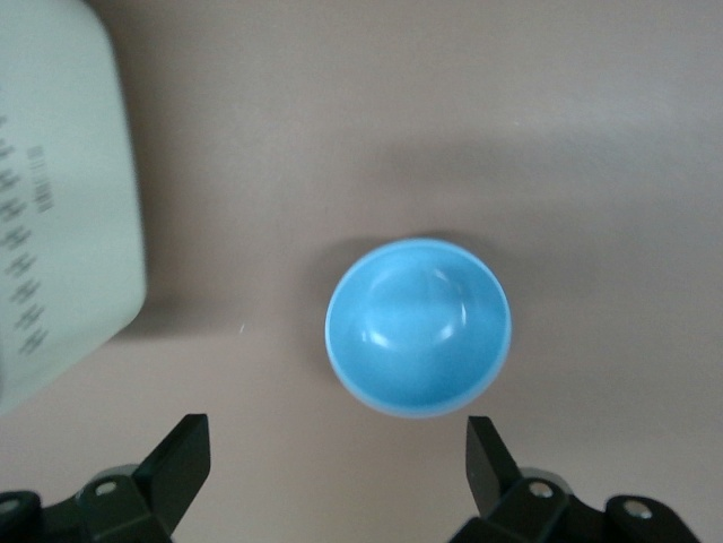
Set the gripper width for the blue bowl at <420, 322>: how wide is it? Reply in plain English. Best guess: 13.6 centimeters.
Give the depth of the blue bowl at <420, 322> relative to the camera. Reply in plain English. Looks like 34.9 centimeters.
